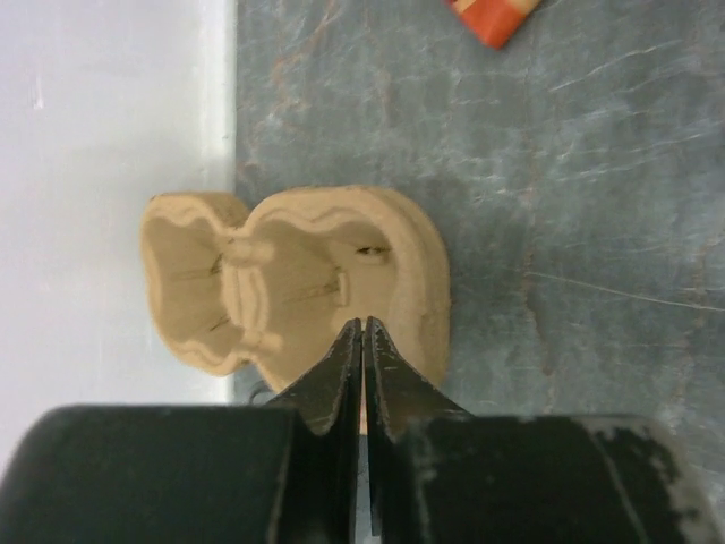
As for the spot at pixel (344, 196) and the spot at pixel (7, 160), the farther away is the spot at pixel (7, 160).
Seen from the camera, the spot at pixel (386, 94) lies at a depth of 220 mm.
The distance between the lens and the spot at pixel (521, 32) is 176 mm.
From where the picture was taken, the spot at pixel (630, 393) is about 177 mm away.
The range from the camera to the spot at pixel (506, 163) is 190 mm.
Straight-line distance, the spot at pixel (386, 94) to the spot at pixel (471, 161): 58 mm.
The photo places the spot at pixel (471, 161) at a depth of 200 mm.
